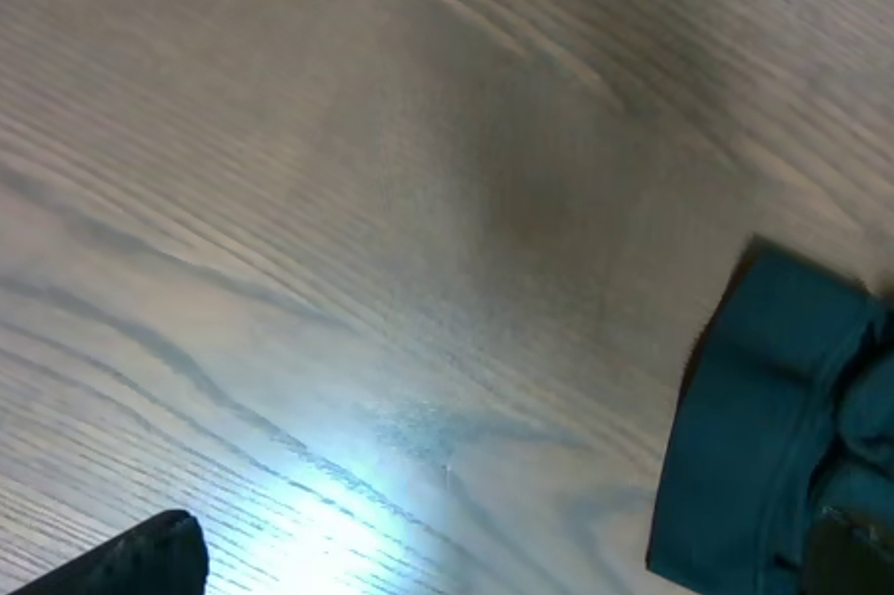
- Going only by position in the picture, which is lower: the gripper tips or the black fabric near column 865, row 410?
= the gripper tips
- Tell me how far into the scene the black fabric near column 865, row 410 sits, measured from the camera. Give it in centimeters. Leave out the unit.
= 36.8
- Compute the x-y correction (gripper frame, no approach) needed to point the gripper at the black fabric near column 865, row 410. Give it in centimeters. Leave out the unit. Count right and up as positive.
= [20.7, -13.9]
